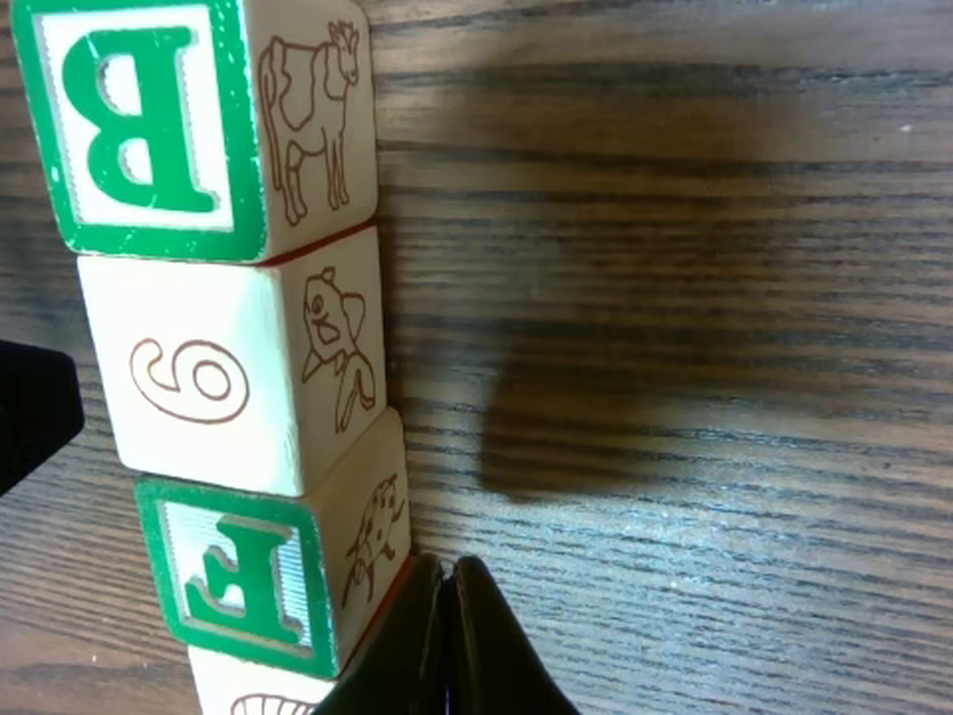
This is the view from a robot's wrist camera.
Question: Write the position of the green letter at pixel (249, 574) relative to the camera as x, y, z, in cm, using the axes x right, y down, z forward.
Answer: (-2.7, 3.0, 8.8)

